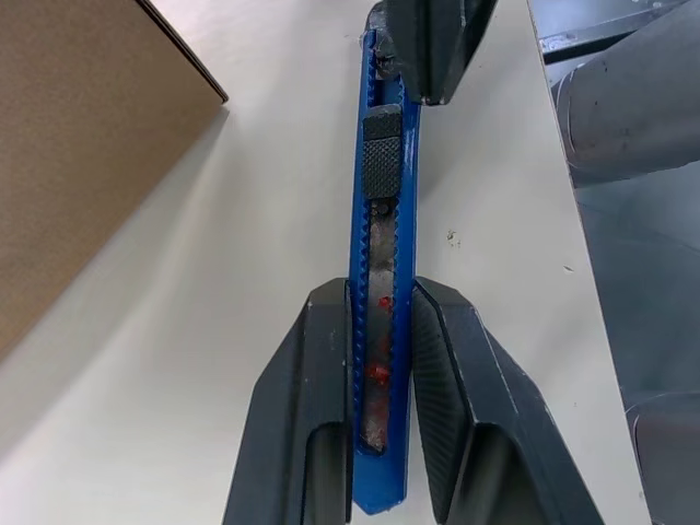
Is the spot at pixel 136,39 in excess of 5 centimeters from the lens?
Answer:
Yes
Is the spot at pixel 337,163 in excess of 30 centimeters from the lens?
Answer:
No
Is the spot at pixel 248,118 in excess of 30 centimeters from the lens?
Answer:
No
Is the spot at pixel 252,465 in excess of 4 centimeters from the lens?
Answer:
Yes
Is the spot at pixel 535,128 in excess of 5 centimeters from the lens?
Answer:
Yes
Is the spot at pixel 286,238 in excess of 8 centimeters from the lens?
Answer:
Yes
